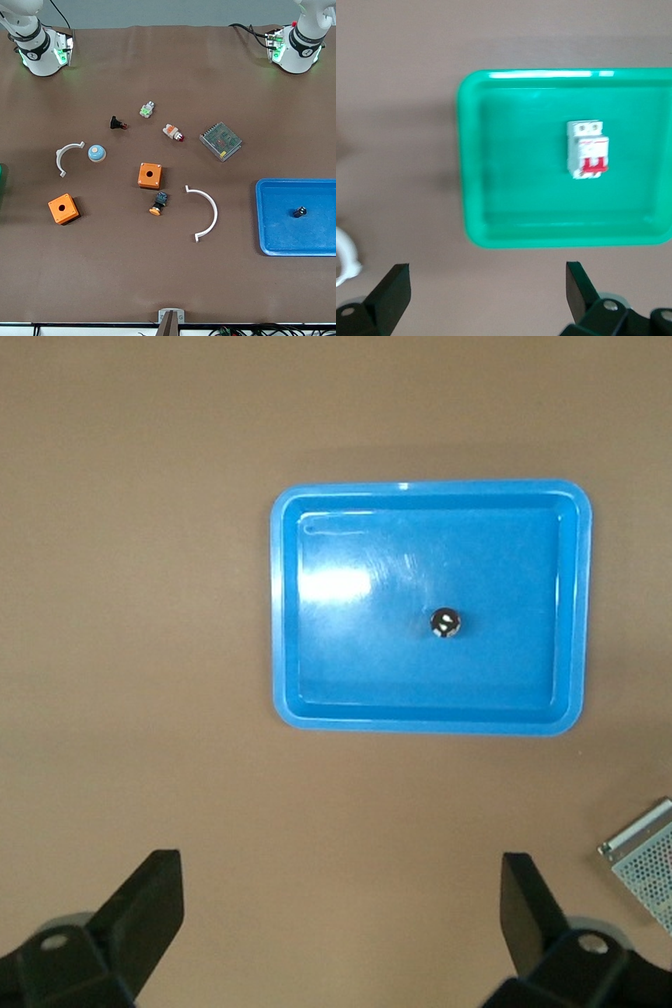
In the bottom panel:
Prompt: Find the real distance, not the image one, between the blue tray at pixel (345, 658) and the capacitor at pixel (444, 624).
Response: 12.8 centimeters

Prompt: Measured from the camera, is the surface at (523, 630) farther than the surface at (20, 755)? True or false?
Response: false

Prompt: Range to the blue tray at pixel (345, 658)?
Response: 61.8 centimeters

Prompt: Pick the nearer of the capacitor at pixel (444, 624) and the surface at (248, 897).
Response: the capacitor at pixel (444, 624)

